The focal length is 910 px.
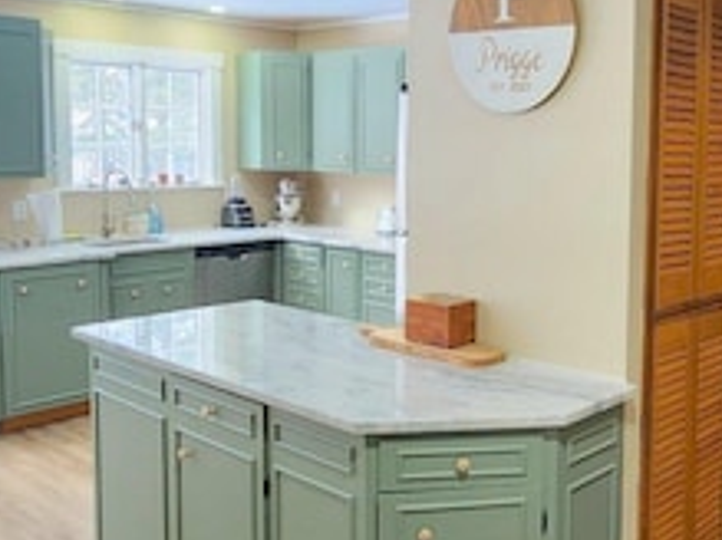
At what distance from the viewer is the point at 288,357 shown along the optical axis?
2.74 m

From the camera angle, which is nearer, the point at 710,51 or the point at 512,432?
the point at 512,432

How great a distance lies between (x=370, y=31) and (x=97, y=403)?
3.93 meters

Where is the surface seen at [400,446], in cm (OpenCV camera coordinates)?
(10, 41, 214)

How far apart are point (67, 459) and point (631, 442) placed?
10.4 ft

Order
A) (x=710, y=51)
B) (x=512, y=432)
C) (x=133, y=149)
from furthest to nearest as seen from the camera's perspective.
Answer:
(x=133, y=149) → (x=710, y=51) → (x=512, y=432)

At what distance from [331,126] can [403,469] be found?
4.39 metres

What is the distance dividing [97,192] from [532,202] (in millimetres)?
4135

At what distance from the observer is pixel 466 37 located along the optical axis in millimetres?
2657

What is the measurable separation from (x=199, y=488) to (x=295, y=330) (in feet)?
2.05

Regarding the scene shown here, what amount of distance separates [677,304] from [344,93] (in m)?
3.97

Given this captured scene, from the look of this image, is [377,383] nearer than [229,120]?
Yes

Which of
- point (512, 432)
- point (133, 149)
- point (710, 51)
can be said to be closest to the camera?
point (512, 432)

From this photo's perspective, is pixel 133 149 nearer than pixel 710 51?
No

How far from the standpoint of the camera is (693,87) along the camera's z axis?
8.26 ft

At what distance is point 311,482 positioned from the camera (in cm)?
230

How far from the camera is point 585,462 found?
229 cm

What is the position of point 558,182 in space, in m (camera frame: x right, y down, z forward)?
(0.56, -0.24, 2.48)

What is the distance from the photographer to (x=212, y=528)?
268cm

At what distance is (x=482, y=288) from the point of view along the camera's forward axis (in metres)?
2.73

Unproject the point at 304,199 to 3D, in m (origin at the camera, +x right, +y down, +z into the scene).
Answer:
(-0.38, -0.54, 7.02)

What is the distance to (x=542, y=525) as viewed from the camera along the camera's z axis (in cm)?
221

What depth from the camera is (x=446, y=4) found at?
8.97ft
